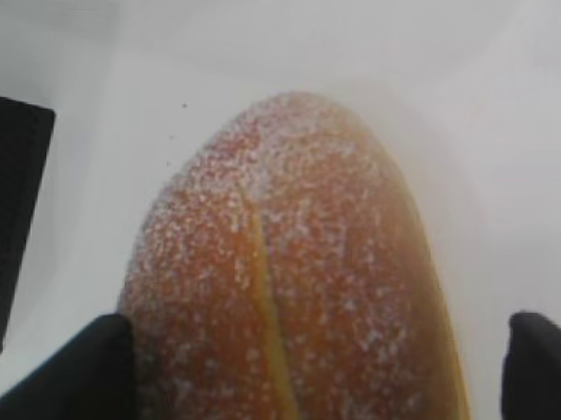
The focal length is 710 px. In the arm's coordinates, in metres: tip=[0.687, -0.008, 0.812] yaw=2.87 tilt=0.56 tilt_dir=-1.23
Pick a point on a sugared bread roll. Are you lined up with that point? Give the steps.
Sugared bread roll: at (293, 361)
Going straight down, the gripper lands at: (320, 365)
Error right in the picture: about 0.000 m
Error up in the picture: about 0.002 m
Picture right, in the arm's axes = (cos(yaw), sin(yaw)) = (cos(2.87), sin(2.87)) = (-0.963, 0.268)
Picture up, in the arm's axes = (-sin(yaw), cos(yaw)) = (-0.268, -0.963)
Move = error right * picture right + error up * picture up = 0.000 * (-0.963, 0.268) + 0.002 * (-0.268, -0.963) = (-0.001, -0.002) m
Goal = tip + move = (0.687, -0.008) + (-0.001, -0.002) = (0.686, -0.010) m
Distance to move = sqrt((-0.001)^2 + (-0.002)^2) = 0.002 m
Lined up (within 0.02 m)? 0.002 < 0.02, so yes
